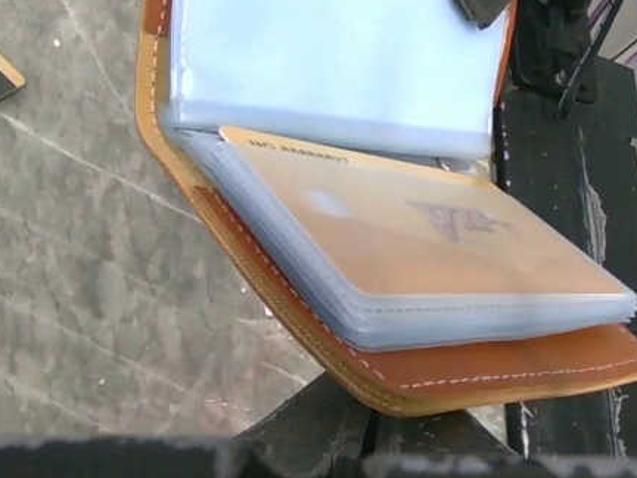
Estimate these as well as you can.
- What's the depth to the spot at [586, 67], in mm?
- Looks like 432 millimetres.
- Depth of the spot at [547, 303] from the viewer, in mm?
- Estimated at 116 millimetres.
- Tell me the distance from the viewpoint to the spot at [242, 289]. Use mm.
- The spot at [242, 289] sits about 326 millimetres away.
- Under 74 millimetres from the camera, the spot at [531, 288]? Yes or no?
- no
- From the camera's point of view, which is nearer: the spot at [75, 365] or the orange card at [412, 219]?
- The orange card at [412, 219] is closest.
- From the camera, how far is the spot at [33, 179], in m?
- Maybe 0.319 metres.
